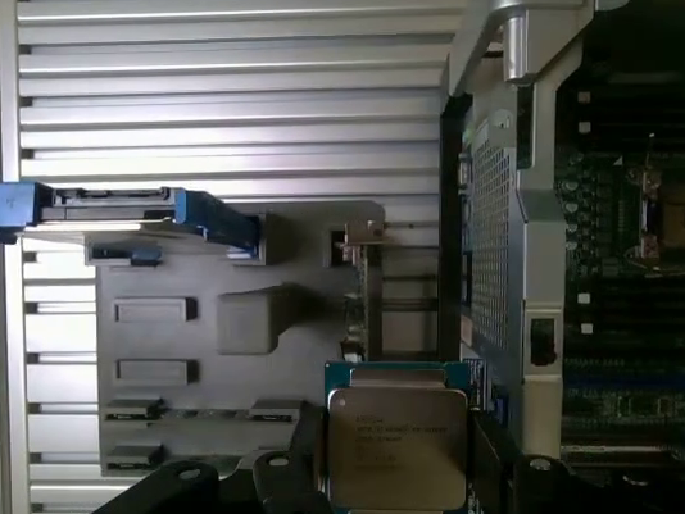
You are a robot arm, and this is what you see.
1. Between the cpu at pixel column 397, row 445 and the case wall at pixel column 497, row 223, how far is it? Tell me briefly.
Somewhere around 149 mm.
2. Which is the far one, the cpu at pixel column 397, row 445 or the case wall at pixel column 497, row 223? Answer in a sentence.
The case wall, it's more distant.
3. What is the direct line distance between the spot at column 230, row 306 and the spot at column 341, row 377? Tell me briefly.
Best guess: 105 mm.
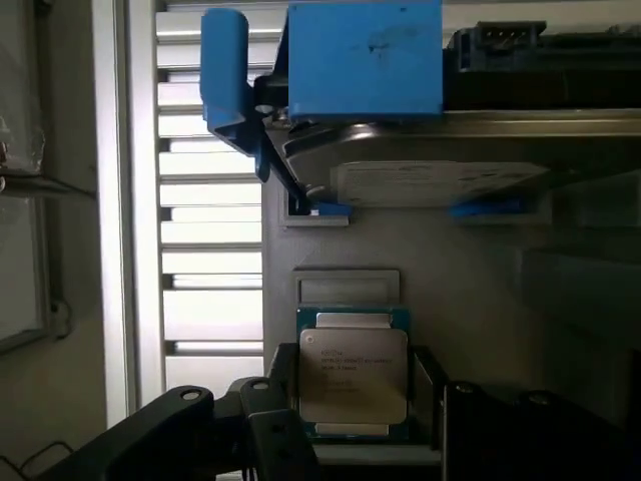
4. Between the cpu at pixel column 353, row 374 and the spot at column 607, row 134, how far is it? Tell me briefly.
Somewhere around 103 mm.
5. Which is the far one, the spot at column 325, row 398 or the spot at column 135, row 385? Answer in a sentence.
The spot at column 135, row 385, it's more distant.
6. What is the direct line distance between the spot at column 447, row 29 and the spot at column 135, row 385? Tell me briefly.
Best guess: 277 mm.
